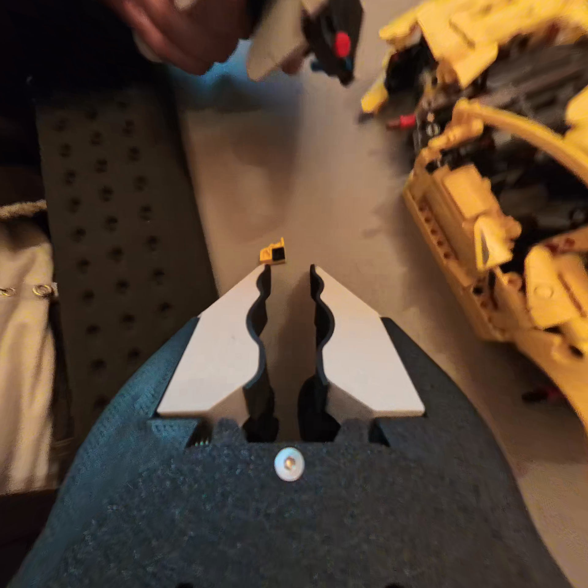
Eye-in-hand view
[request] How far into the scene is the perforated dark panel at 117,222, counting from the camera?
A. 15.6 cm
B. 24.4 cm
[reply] A
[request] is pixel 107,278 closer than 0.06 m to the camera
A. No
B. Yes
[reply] A
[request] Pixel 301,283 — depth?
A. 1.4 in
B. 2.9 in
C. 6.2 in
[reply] C
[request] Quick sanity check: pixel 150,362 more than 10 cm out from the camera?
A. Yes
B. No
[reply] B
